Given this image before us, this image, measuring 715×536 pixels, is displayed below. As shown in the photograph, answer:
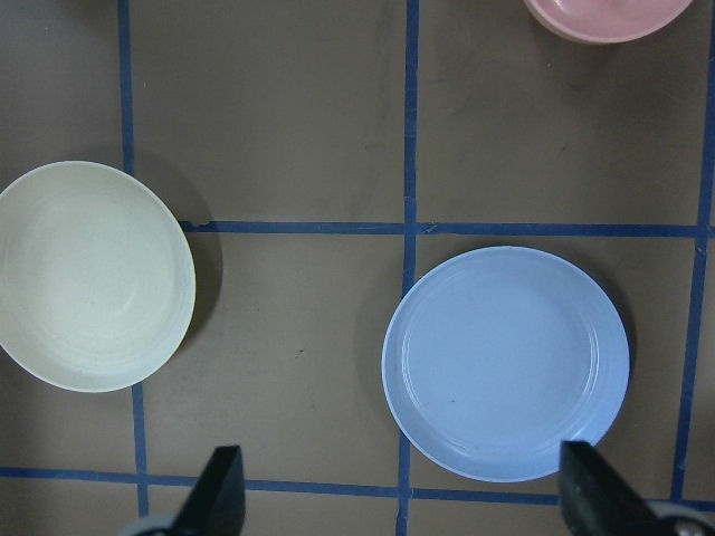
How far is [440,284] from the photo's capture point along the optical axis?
17.06 inches

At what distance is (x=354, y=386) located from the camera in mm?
466

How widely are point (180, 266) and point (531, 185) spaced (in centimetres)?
30.6

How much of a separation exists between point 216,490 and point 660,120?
17.29 inches

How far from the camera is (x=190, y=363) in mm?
475

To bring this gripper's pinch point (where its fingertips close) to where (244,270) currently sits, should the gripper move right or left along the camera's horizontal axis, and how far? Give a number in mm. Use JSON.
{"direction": "left", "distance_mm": 114}

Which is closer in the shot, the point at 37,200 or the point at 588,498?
the point at 588,498

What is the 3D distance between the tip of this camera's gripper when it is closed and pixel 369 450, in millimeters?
330

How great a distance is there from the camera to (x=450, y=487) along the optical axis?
47.0 centimetres

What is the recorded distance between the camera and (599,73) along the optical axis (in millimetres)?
416

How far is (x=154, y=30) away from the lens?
0.44 m

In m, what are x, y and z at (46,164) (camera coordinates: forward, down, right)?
(0.465, -0.093, -0.281)

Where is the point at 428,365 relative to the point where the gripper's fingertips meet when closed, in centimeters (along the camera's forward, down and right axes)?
(29.1, 2.7, 4.8)

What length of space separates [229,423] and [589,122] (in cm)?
40.7

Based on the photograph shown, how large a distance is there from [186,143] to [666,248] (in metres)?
0.41

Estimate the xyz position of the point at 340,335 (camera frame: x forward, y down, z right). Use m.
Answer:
(0.461, 0.060, -0.017)

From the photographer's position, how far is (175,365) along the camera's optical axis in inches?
18.73

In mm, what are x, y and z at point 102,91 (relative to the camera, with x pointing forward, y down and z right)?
(452, -155, -225)

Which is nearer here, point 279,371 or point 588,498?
point 588,498

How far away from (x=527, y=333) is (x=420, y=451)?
136 millimetres

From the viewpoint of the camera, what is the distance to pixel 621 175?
425 mm

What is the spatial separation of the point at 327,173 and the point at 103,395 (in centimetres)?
29.6

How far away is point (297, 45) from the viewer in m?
0.43

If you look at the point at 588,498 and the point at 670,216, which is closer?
the point at 588,498

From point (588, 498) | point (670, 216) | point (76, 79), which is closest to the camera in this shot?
point (588, 498)

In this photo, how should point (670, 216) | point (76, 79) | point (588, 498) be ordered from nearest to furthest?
1. point (588, 498)
2. point (670, 216)
3. point (76, 79)

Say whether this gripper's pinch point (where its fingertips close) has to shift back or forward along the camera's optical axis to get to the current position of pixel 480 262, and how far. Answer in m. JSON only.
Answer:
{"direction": "forward", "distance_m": 0.269}
